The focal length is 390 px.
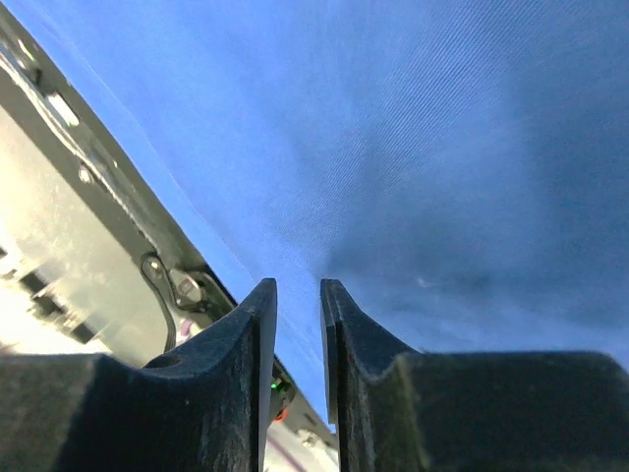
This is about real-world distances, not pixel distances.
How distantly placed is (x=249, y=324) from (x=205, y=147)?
0.091 m

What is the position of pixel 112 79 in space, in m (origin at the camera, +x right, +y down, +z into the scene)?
(-0.088, -0.068, 0.164)

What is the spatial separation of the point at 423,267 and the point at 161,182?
135 millimetres

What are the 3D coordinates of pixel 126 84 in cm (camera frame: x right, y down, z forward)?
(-8.0, -6.5, 16.2)

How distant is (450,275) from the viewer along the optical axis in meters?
0.132

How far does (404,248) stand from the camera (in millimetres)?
136

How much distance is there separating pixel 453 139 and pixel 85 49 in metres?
0.157

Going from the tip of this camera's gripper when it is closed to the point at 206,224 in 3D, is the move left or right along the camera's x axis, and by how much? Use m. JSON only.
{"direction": "left", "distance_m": 0.049}

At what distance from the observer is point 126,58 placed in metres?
0.152

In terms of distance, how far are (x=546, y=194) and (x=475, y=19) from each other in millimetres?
46

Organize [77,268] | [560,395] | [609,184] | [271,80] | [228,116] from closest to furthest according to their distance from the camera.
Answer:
[560,395]
[609,184]
[271,80]
[228,116]
[77,268]

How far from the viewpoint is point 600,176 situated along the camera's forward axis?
0.088 m

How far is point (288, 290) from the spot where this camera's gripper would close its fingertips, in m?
0.047

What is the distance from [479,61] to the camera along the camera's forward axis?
0.087 metres

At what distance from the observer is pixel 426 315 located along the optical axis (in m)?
0.151

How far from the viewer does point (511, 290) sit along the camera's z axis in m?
0.122

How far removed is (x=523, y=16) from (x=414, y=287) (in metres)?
0.093

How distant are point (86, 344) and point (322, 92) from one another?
2.245 feet

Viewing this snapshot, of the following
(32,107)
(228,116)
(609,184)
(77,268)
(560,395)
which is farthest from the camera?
(77,268)

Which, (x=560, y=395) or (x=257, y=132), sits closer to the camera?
(x=560, y=395)

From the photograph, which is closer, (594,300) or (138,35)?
(594,300)

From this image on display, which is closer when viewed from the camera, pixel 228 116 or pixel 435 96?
pixel 435 96

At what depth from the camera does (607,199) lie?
90 mm

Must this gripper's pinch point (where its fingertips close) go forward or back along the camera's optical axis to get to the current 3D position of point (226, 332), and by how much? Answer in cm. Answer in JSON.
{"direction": "back", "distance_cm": 5.8}

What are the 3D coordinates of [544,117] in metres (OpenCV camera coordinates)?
(0.052, -0.027, 0.086)

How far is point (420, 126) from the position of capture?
0.104 meters

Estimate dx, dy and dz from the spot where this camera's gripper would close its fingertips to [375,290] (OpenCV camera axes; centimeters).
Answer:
(3.1, 0.3, 0.9)
